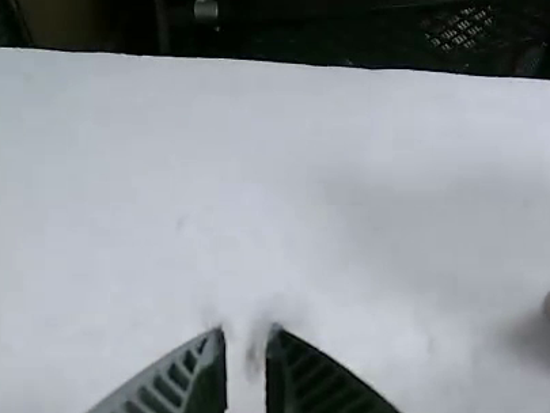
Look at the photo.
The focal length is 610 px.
sensor-to-spot at (x=198, y=75) distance (centimetres) ... 41
viewer distance to the spot at (x=3, y=139) (centimetres) ... 36
the spot at (x=524, y=212) distance to camera (centimetres) ... 32
the spot at (x=97, y=238) to the spot at (x=3, y=139) straight line (centimetres) ... 11
nearer of the spot at (x=538, y=341) and the spot at (x=97, y=238) ... spot at (x=538, y=341)
sensor-to-spot at (x=367, y=376) distance (centimetres) ... 24
measured depth of the spot at (x=11, y=216) (centimetres) ... 31
